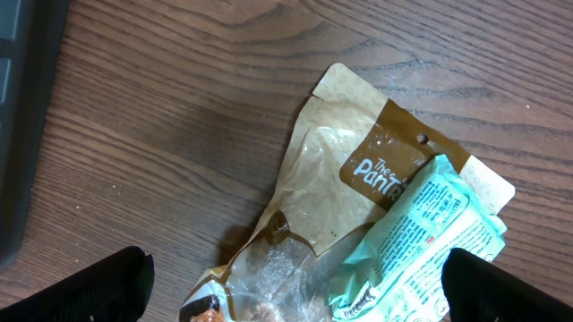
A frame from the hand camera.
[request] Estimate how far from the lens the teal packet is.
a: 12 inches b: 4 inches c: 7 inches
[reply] c
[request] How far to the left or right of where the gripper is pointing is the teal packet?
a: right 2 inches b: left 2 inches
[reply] a
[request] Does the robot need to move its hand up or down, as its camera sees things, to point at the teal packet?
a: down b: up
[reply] a
